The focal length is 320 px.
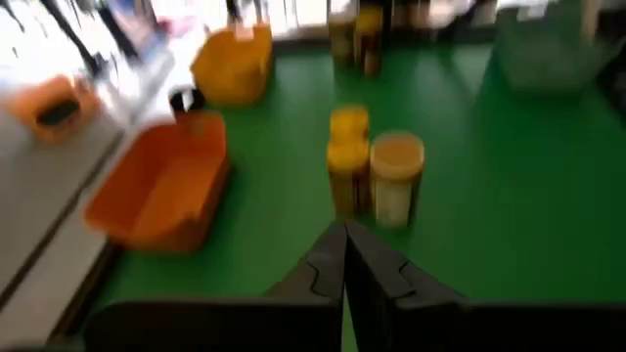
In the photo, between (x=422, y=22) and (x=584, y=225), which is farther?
(x=422, y=22)

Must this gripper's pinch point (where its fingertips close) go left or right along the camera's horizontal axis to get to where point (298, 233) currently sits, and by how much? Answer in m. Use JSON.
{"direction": "left", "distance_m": 0.033}

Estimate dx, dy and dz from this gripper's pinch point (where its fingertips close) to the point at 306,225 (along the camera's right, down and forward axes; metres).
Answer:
(-0.022, 0.042, 0.316)

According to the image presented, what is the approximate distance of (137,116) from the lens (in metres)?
2.083

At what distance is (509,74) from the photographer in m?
0.532

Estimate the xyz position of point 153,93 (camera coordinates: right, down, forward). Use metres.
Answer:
(-1.164, -0.617, 2.252)

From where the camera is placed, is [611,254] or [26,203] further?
[26,203]

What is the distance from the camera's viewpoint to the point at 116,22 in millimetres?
2566

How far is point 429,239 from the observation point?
0.388 metres

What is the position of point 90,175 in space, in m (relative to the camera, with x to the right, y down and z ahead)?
(-1.272, -0.023, 1.772)

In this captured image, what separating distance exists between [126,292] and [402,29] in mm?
687

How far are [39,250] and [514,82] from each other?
6.415ft

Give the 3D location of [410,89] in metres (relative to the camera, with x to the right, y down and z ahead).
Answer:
(0.172, -0.164, 0.576)

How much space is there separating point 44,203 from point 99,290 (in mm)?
1733

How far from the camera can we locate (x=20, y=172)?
6.172ft

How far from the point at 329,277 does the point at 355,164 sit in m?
0.289

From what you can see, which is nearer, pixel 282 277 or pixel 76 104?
pixel 282 277

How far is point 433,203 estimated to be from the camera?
419mm

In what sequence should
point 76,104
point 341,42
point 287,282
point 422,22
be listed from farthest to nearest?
point 76,104 → point 422,22 → point 341,42 → point 287,282

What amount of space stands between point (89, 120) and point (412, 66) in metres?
2.316

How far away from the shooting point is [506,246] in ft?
1.211

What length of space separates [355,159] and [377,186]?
38mm

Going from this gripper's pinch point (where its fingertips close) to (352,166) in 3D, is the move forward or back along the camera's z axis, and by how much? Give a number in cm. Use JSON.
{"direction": "forward", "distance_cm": 24.0}

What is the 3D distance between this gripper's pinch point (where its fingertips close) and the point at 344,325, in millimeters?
269

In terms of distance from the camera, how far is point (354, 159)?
35.3 centimetres

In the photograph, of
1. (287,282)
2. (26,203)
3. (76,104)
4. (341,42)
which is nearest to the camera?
(287,282)

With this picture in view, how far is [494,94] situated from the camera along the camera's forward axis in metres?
0.537
